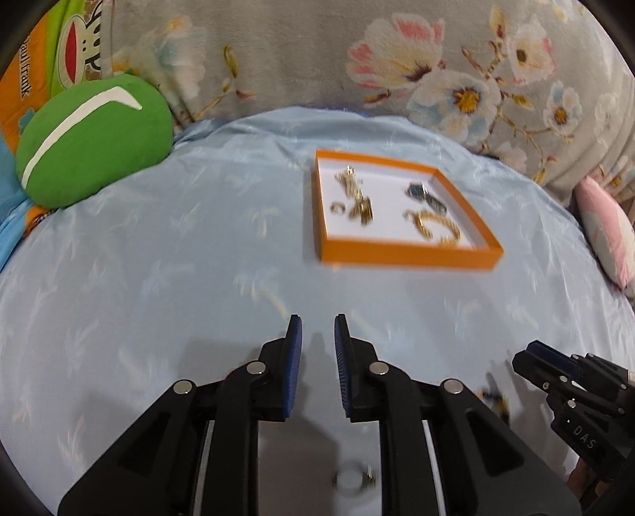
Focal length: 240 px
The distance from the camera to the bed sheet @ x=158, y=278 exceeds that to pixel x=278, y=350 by 8.8 cm.
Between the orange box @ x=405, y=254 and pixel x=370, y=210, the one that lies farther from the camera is pixel x=370, y=210.
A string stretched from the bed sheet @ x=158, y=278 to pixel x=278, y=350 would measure 15.2 cm.
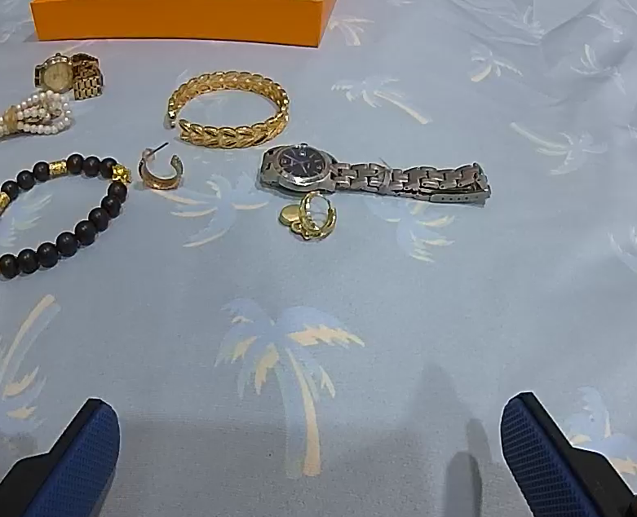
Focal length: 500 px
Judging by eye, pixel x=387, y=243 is 18.0 cm from the camera.
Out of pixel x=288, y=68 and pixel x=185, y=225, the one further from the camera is pixel x=288, y=68.
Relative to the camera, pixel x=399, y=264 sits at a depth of 17.3 cm.
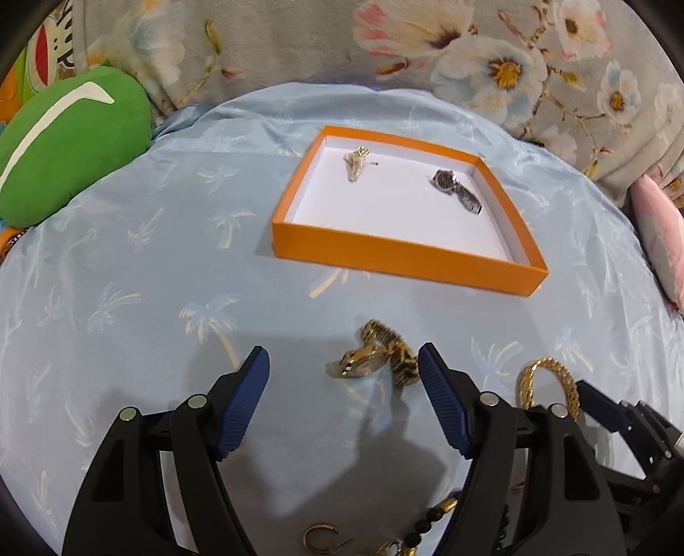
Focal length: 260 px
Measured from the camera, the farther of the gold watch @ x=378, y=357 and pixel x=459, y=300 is pixel x=459, y=300.
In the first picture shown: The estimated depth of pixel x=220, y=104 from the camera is 40.2 cm.
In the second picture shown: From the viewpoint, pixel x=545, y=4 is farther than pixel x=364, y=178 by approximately 17.2 cm.
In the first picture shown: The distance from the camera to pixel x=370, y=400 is 6.7 cm.
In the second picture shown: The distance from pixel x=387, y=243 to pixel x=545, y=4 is 33.7 cm.
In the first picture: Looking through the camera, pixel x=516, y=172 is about 46.9 cm away.
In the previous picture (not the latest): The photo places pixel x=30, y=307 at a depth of 15.1 cm.
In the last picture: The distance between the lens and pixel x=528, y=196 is 29.7 cm.
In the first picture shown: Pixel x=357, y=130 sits 38.3 cm from the camera.
